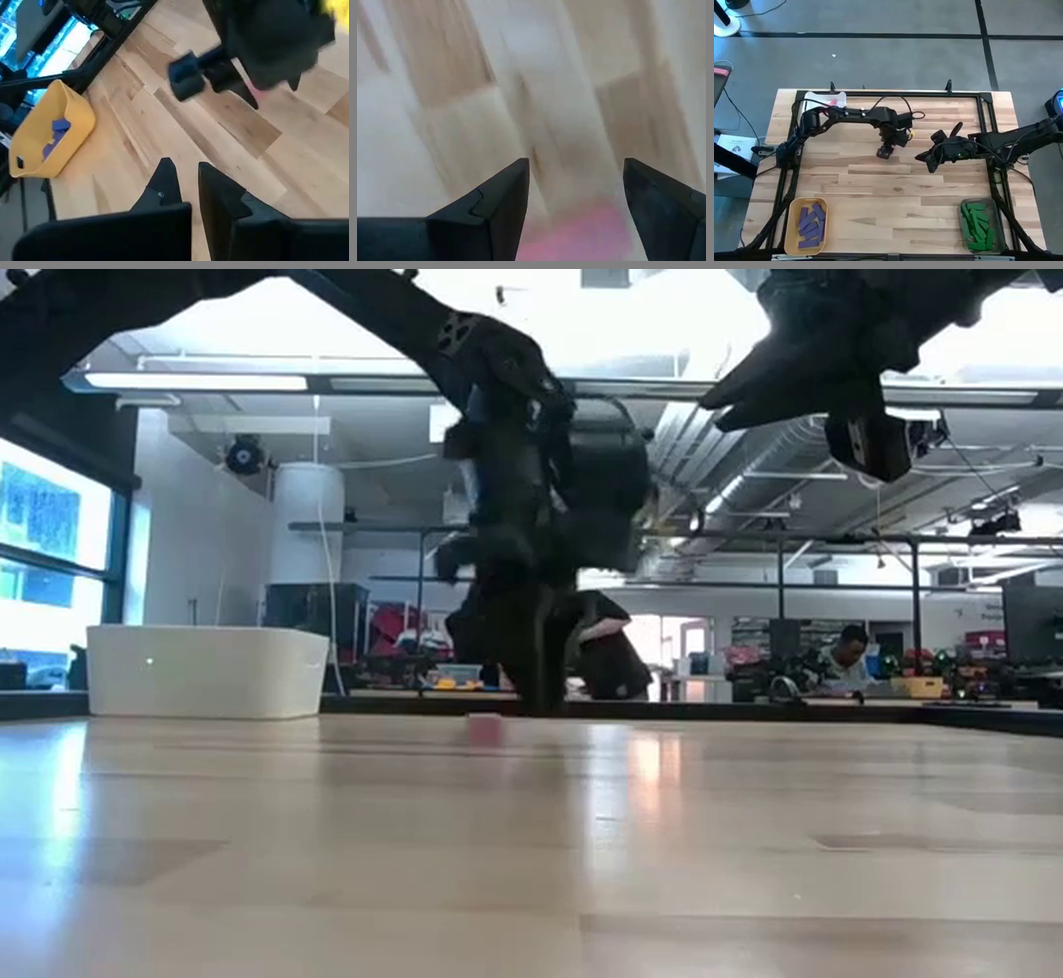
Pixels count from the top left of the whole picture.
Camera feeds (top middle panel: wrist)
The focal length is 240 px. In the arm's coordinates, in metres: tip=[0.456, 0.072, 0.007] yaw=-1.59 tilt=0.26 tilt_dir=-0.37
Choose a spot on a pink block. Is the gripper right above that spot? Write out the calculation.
Pink block: pixel (573, 233)
Spot straight below the gripper: (574, 162)
Offset right in the picture ≈ 0.001 m
Offset up in the picture ≈ -0.039 m
Picture right, in the arm's axes = (cos(yaw), sin(yaw)) = (cos(-1.59), sin(-1.59)) = (-0.019, -1.000)
Picture up, in the arm's axes = (-sin(yaw), cos(yaw)) = (1.000, -0.019)
Move = offset right × picture right + offset up × picture up = 0.001 × (-0.019, -1.000) + (-0.039) × (1.000, -0.019) = (-0.039, 0.000) m
New position = tip + move = (0.456, 0.072) + (-0.039, 0.000) = (0.417, 0.072) m
Length of the move = √((-0.039)² + 0.000²) = 0.039 m
Lined up (within 0.02 m)? 0.039 ≥ 0.02, so no
